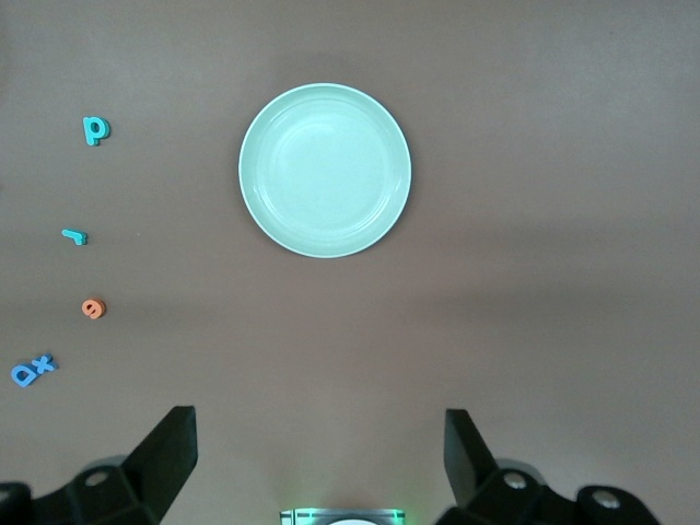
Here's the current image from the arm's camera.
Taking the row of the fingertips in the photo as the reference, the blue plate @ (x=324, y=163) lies above it.
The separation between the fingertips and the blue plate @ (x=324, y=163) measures 39 cm.
